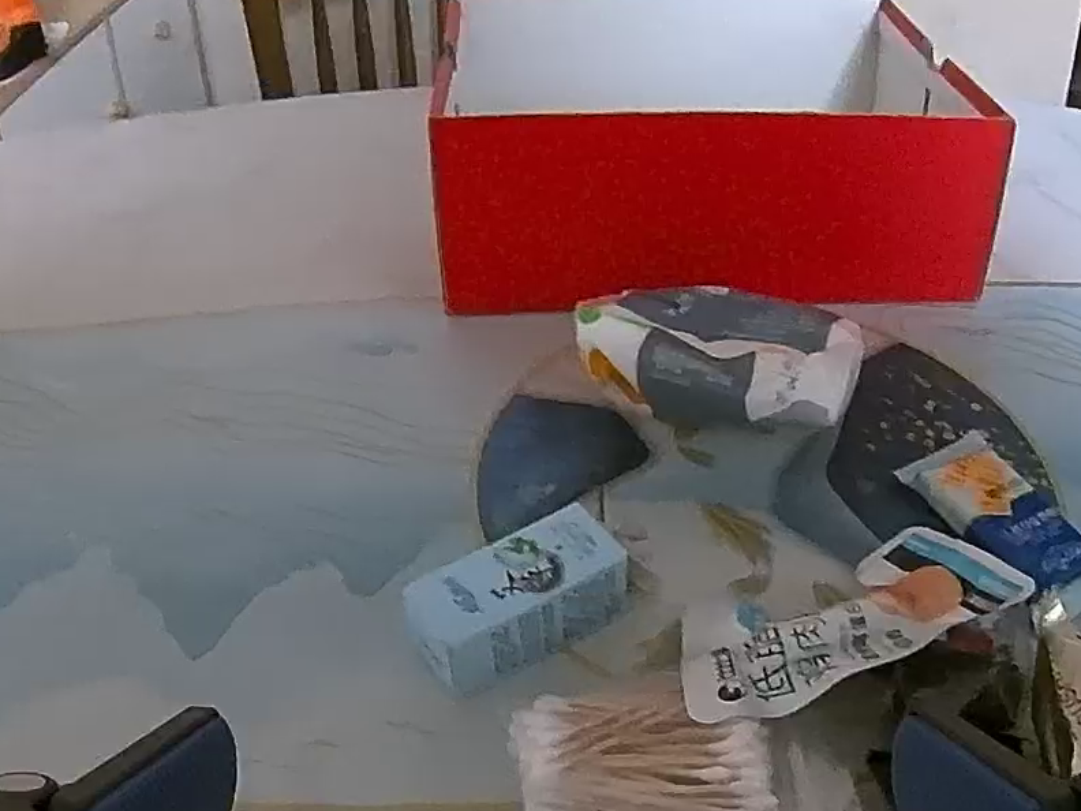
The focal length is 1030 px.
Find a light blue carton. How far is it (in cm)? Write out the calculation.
Position in the image: (549, 583)
Opposite edges: (420, 649), (620, 545)
Apparent span = √((620 − 420)² + (649 − 545)²) = 225 px
Real span ≈ 7.6 cm
Depth = focal length × real span ÷ apparent span = 1030 × 7.6 ÷ 225 = 34.8 cm
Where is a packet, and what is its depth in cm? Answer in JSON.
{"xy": [967, 484], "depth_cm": 39.7}
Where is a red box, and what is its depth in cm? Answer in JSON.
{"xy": [617, 139], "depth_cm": 45.3}
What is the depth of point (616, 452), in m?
0.438
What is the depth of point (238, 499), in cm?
42.4
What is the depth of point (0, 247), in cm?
61.3
